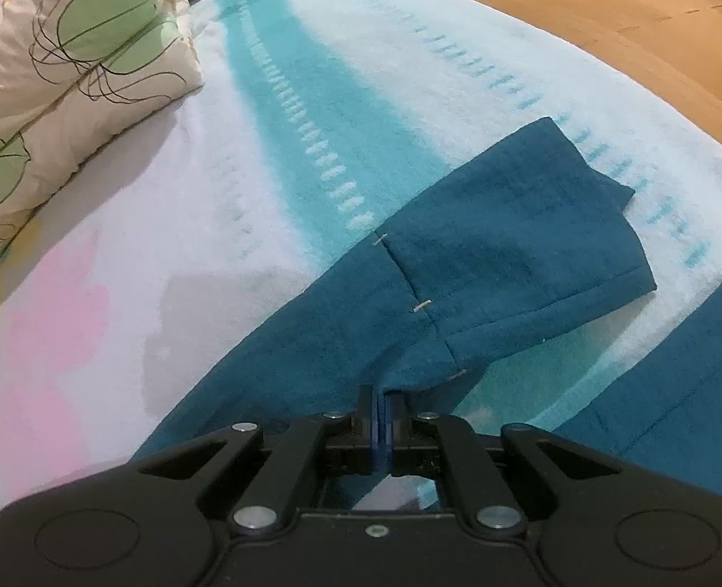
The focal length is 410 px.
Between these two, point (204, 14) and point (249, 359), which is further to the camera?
point (204, 14)

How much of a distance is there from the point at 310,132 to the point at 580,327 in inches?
9.56

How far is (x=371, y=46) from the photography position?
34.2cm

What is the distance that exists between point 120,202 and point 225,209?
15.3cm

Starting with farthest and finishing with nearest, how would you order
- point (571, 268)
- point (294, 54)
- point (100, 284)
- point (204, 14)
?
point (204, 14) > point (294, 54) > point (100, 284) > point (571, 268)

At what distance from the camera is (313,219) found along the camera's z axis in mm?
265

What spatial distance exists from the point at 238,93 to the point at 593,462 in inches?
16.54

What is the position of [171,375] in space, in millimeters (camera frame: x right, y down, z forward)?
(-126, 53, 247)

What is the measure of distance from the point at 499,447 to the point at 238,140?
32.8cm

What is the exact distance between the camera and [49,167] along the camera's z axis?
0.372m

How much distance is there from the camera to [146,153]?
378 mm

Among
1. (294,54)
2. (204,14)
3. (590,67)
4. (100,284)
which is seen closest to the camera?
(590,67)

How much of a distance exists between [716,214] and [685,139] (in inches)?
2.50

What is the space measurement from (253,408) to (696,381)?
196 mm

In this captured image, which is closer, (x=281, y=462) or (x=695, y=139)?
(x=281, y=462)

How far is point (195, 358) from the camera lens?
24.7cm

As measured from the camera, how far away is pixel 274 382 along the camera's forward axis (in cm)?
16.7

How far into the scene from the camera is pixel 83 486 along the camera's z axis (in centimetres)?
5.5

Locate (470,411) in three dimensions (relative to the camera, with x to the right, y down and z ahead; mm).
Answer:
(44, 48, 159)

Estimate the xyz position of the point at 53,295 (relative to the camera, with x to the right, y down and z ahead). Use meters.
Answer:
(-0.314, -0.001, 0.333)

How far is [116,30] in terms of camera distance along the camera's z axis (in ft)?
1.002

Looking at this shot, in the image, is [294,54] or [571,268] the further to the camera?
[294,54]

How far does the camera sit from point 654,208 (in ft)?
0.594
